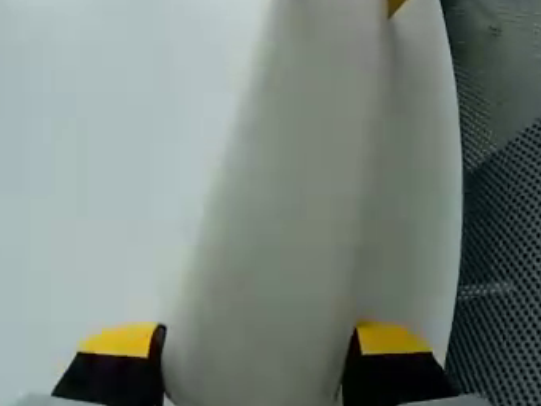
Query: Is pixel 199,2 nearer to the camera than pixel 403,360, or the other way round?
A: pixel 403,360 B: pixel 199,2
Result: A
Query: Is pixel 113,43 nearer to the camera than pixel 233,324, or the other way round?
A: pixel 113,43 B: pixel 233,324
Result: B
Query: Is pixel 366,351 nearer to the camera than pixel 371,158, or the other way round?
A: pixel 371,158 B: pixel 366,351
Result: B
